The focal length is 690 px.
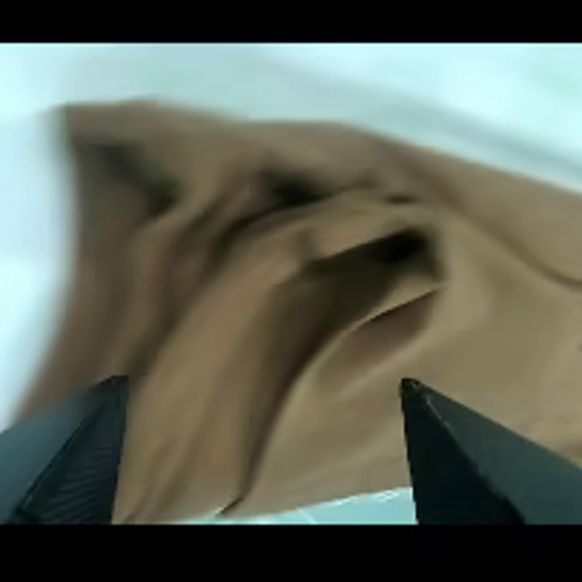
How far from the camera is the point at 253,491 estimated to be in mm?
304

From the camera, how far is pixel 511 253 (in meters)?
0.327

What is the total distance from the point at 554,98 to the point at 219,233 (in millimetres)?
163

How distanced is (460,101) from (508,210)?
0.214 feet

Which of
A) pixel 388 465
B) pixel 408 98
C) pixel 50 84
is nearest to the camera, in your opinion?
pixel 50 84

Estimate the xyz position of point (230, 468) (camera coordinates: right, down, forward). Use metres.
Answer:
(-0.026, 0.076, 0.292)

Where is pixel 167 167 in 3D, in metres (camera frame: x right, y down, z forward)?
(-0.039, -0.040, 0.220)

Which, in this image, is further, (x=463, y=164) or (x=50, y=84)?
(x=463, y=164)

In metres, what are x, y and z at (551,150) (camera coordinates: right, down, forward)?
(0.118, -0.063, 0.314)

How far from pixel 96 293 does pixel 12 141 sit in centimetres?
5.7

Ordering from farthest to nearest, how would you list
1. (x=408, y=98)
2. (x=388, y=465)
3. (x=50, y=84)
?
(x=388, y=465) → (x=408, y=98) → (x=50, y=84)

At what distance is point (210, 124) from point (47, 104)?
0.169ft

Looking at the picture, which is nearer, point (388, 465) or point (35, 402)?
point (35, 402)

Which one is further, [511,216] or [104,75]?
[511,216]

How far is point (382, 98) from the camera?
25.1 cm

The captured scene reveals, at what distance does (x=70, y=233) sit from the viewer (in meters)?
0.213

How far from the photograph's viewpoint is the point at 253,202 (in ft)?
0.798

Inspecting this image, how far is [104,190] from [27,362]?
0.207 ft

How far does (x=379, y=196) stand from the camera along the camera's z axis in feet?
0.889

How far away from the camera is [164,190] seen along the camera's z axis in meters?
0.223

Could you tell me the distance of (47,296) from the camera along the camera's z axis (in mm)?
218

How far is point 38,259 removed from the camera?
0.211 meters

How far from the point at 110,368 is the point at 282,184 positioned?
0.089 meters
